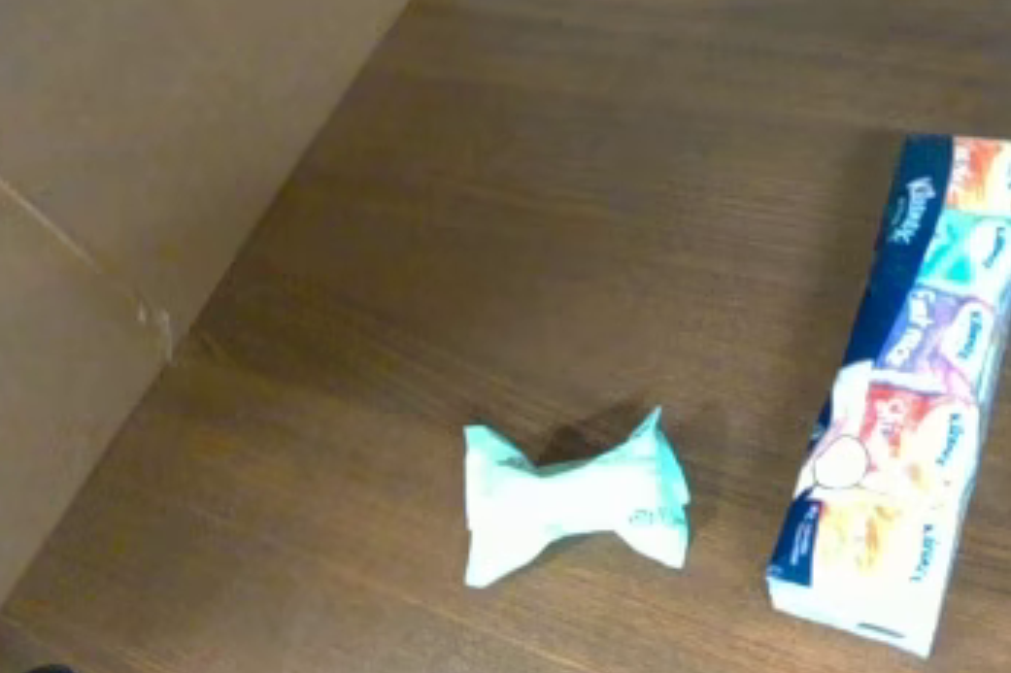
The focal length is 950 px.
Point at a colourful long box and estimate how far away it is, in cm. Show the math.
Pixel: (858, 572)
Edges: (844, 365), (988, 401)
Apparent span = √((988 - 844)² + (401 - 365)²) = 148 px
Real span ≈ 6.7 cm
Distance = focal length × real span / apparent span = 950 × 6.7 / 148 = 43.0 cm
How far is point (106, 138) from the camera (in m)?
0.58
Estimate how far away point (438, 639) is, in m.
0.50
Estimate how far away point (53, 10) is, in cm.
53.3
